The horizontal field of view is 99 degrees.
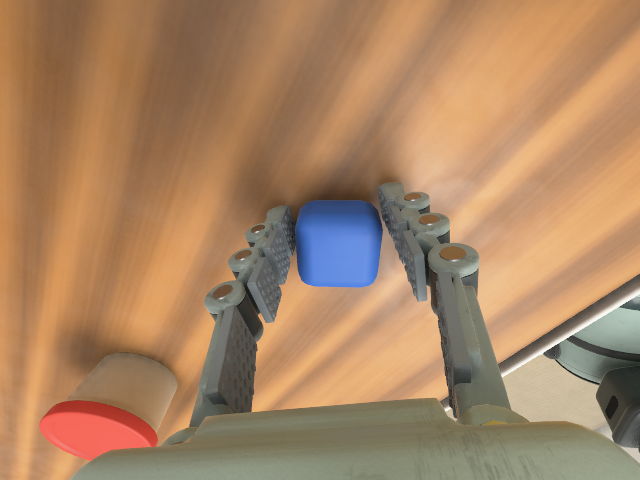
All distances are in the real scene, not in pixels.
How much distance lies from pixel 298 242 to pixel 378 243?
0.134 ft

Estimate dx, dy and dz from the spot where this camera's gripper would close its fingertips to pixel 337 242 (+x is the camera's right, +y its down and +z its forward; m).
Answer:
(0.000, 0.009, -0.013)

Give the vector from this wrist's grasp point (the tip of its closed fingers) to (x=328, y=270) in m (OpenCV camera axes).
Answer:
(-0.005, 0.024, -0.004)

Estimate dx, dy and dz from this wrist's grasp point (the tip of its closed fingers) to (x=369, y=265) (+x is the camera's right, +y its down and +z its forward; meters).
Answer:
(0.017, 0.021, -0.005)

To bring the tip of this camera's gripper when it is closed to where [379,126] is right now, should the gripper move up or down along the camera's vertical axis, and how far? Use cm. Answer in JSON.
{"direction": "up", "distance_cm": 5.0}

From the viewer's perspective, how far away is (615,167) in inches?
5.69

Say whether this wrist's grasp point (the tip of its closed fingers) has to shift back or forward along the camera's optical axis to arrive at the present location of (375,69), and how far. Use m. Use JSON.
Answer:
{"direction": "back", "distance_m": 0.022}

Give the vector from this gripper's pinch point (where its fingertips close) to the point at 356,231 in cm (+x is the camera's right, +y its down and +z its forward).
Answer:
(0.9, 0.3, -1.5)

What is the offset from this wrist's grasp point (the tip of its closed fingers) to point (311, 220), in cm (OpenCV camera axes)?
(-1.3, -0.2, -1.3)

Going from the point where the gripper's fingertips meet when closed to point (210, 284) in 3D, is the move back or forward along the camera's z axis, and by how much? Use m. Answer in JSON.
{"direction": "forward", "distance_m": 0.050}

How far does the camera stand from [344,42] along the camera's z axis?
0.123 m

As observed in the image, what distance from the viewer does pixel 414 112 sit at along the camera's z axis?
0.136m

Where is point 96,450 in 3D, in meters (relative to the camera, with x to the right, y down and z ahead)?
(-0.185, 0.174, 0.227)

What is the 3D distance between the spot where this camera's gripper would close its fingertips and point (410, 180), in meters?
0.049

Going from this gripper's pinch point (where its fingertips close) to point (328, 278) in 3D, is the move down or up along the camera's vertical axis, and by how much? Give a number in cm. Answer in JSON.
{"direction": "down", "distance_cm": 2.8}

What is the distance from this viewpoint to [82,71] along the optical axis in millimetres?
134

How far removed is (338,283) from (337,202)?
0.145 ft

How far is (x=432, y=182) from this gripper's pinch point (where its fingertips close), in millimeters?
59

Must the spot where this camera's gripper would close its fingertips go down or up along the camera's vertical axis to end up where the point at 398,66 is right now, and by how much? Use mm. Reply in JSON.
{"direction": "up", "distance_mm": 72}

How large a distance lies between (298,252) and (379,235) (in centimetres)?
4.3
